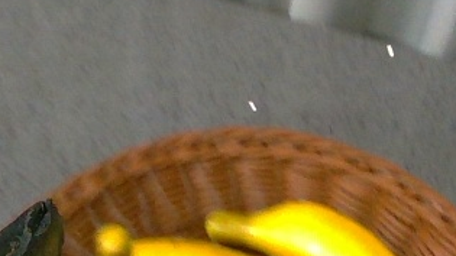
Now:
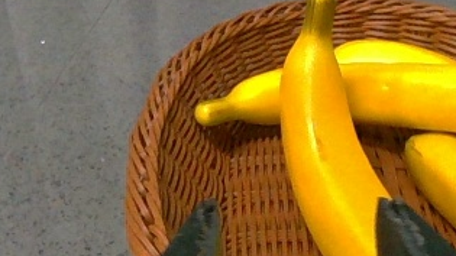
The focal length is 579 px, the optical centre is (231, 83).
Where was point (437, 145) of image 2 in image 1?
out of view
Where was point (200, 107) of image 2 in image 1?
out of view
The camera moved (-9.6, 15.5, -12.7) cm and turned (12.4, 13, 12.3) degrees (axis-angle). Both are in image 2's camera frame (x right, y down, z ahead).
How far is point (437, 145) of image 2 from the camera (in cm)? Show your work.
Same point in image 1: out of view, so can't triangulate
Depth by eye ≈ 31.3 cm
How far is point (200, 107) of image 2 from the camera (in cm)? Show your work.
Same point in image 1: out of view, so can't triangulate
Depth by eye ≈ 33.1 cm
